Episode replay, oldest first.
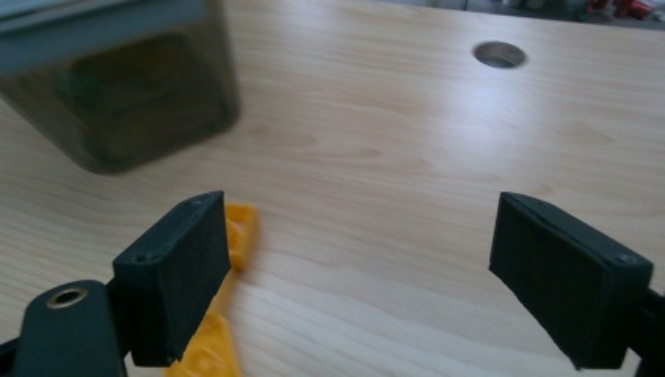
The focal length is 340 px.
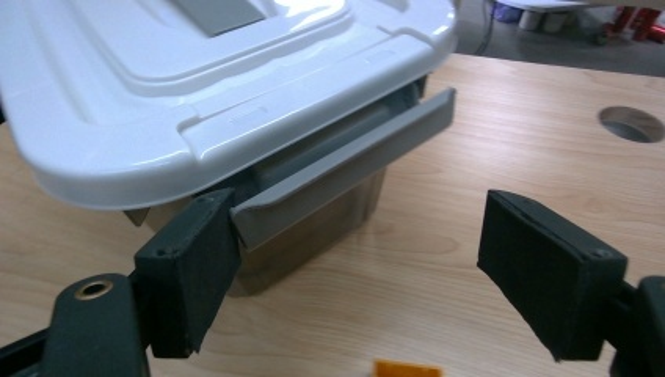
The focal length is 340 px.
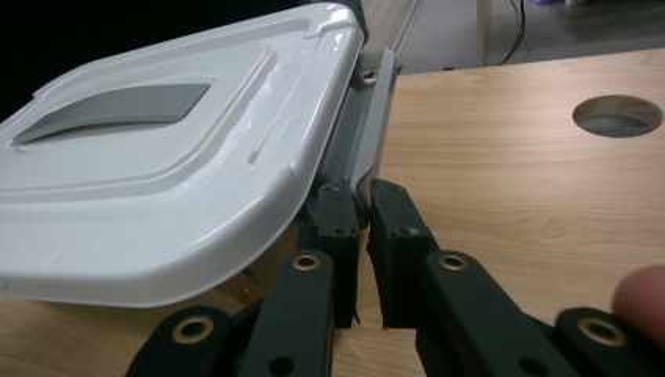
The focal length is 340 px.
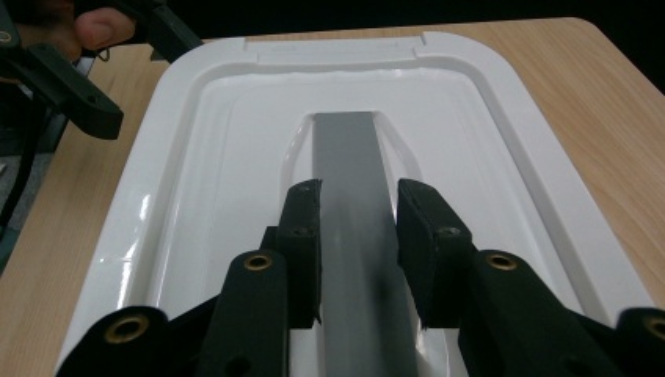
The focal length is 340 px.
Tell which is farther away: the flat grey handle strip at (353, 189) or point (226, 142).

point (226, 142)

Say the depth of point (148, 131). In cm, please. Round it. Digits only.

13

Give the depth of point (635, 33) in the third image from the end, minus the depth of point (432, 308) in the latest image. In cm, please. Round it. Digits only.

165

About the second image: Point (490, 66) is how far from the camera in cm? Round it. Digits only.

36

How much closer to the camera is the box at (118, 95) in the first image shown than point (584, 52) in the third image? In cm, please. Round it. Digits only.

113

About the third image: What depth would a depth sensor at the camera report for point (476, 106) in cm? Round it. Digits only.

29

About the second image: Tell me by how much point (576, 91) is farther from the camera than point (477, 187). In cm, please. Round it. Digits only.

7

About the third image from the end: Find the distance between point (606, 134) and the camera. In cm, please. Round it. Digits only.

28

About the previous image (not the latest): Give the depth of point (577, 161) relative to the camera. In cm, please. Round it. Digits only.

22

